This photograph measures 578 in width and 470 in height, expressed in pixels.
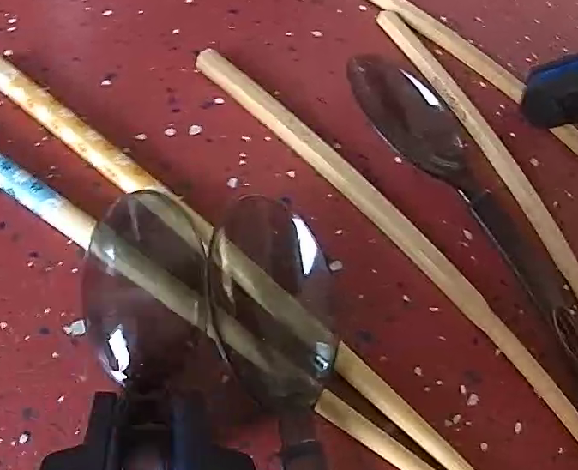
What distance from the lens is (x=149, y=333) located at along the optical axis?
11.8 centimetres

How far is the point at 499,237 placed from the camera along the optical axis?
6.49 inches

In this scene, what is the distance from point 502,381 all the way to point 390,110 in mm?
93

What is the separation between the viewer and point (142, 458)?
107 mm

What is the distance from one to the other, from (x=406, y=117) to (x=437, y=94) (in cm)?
3.0

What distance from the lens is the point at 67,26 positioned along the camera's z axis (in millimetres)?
170

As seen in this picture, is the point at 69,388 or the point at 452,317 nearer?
the point at 69,388

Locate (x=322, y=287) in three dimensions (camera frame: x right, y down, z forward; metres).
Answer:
(0.008, 0.013, 0.130)

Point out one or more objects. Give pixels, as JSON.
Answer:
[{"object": "clear plastic spoon", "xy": [140, 270]}]

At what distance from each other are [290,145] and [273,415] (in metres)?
0.081

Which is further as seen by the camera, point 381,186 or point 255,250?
point 381,186

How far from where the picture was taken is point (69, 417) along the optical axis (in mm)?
117

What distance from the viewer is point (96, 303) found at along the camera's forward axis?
121mm

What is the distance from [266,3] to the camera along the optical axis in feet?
0.641

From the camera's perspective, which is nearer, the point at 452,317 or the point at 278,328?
the point at 278,328

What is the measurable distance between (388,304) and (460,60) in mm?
118

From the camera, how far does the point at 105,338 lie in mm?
118

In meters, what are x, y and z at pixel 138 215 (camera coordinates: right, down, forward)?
(-0.037, -0.005, 0.129)
